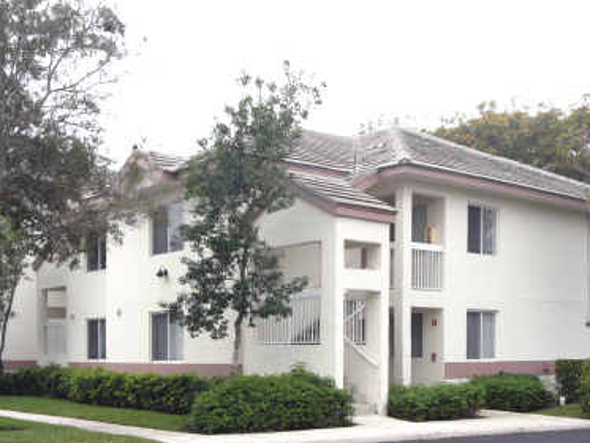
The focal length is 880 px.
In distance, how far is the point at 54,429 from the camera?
660 inches

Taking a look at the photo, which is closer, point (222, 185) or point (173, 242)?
point (222, 185)

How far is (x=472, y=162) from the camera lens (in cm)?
2443

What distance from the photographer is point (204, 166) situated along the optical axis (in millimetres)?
18641

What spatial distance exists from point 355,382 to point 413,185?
5.25 meters

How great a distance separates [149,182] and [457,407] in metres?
10.6

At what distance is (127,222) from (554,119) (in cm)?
2505

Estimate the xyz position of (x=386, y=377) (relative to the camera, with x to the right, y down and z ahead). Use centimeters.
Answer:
(201, 343, 1942)

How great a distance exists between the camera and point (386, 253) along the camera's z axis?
64.9 ft

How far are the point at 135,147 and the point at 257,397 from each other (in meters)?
9.34

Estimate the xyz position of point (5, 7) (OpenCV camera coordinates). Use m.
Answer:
(-5.19, -3.84, 15.71)

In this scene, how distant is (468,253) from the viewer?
2315cm

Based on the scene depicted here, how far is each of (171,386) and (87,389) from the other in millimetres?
4390

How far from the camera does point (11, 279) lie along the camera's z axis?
2849cm

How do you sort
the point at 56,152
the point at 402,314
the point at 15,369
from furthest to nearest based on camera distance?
the point at 15,369
the point at 402,314
the point at 56,152

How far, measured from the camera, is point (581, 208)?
83.8 feet

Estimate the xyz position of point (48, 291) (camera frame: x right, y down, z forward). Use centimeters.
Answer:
(-898, 256, 3172)

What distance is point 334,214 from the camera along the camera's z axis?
18858mm

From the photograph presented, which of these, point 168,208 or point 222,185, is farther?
point 168,208

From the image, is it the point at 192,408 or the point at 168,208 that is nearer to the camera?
the point at 192,408

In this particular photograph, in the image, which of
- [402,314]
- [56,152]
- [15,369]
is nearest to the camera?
[56,152]

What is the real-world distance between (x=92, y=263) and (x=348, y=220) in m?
12.3

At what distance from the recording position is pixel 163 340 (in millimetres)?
24481
